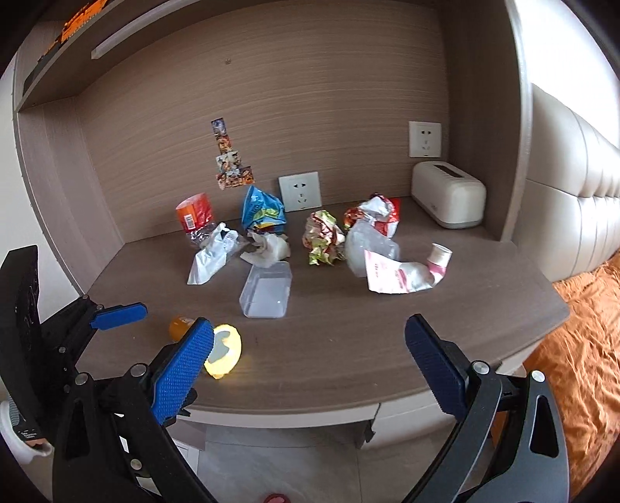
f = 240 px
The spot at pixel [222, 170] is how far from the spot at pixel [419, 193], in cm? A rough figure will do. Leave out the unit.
44

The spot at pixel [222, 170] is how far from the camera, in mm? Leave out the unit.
483

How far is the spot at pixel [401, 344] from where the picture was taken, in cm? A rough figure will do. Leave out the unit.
24

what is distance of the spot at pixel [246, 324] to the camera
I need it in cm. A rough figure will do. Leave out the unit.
29

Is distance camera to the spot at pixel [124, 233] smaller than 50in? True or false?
true

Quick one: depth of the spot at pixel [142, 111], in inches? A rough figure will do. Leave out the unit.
15

